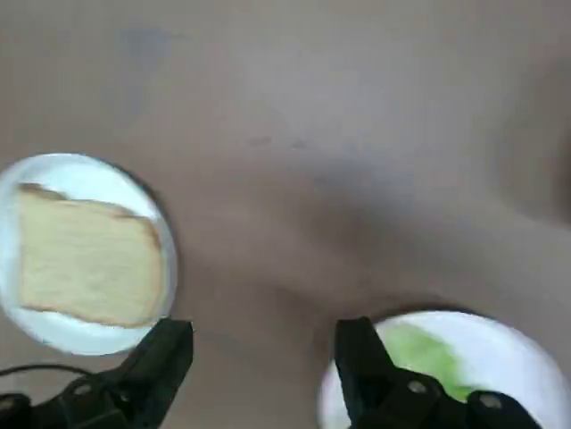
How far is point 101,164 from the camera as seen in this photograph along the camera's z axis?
285 mm

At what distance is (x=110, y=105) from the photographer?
0.291 metres

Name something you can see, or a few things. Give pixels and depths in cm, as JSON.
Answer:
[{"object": "white plate", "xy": [53, 169], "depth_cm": 29.9}]

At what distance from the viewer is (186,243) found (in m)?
0.303

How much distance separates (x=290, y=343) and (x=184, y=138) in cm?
19.9

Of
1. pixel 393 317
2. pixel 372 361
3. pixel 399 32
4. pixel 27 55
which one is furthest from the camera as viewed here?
pixel 27 55

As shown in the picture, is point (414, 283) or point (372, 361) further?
point (414, 283)

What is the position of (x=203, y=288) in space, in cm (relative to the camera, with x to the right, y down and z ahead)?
(-7.6, 6.3, 30.9)

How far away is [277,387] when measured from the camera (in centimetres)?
31.6

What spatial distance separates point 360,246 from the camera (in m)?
0.279

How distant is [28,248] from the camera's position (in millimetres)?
305

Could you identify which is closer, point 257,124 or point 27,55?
point 257,124

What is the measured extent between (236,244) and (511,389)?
252 mm

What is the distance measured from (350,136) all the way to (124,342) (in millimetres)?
266

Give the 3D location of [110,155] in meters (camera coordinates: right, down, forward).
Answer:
(-0.155, -0.054, 0.300)

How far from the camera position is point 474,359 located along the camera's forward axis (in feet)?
0.901

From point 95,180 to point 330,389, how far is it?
270 mm

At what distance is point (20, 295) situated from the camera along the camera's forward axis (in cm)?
31.6
